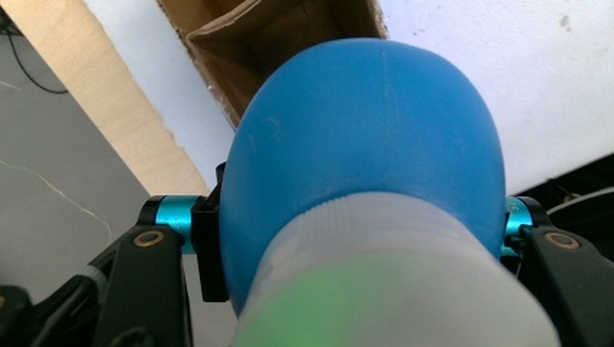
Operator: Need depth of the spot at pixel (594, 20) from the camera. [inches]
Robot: 12 inches
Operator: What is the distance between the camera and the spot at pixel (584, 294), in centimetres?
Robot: 7 centimetres
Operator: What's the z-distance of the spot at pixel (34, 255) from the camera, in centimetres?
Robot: 129 centimetres
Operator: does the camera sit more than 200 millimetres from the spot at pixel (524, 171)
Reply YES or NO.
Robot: YES
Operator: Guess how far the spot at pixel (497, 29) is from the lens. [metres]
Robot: 0.31 metres
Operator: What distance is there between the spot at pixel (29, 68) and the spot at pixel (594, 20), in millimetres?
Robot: 1412 millimetres
